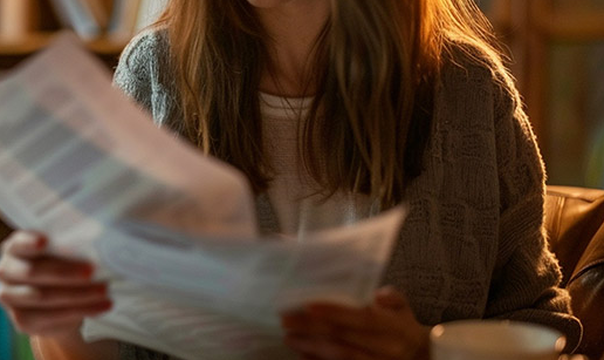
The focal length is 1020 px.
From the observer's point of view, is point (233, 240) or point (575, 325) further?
point (575, 325)

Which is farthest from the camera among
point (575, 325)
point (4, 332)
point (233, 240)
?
point (4, 332)

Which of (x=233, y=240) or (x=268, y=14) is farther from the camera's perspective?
(x=268, y=14)

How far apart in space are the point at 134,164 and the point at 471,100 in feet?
2.09

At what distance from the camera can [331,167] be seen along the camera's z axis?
3.90 ft

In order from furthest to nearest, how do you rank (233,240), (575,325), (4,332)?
(4,332), (575,325), (233,240)

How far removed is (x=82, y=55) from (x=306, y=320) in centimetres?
26

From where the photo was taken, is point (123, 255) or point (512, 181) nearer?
point (123, 255)

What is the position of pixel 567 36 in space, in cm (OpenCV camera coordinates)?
(52, -28, 203)

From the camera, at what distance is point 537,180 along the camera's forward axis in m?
1.21

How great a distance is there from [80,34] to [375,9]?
1.30 meters

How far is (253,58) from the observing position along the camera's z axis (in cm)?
126

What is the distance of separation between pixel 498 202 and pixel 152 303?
1.72ft

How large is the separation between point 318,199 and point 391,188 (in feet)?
0.31

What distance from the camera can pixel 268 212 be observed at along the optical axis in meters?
1.19

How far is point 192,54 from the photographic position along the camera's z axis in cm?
124

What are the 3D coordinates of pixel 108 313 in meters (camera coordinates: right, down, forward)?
(-0.17, 0.11, 0.87)

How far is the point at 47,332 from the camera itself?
2.80ft

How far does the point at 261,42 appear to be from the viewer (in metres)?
1.27

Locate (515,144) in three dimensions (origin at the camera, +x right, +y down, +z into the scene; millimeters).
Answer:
(250, -42, 1218)

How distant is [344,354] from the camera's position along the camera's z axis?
821 mm

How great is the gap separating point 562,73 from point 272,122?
991mm

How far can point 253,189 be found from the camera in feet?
3.92
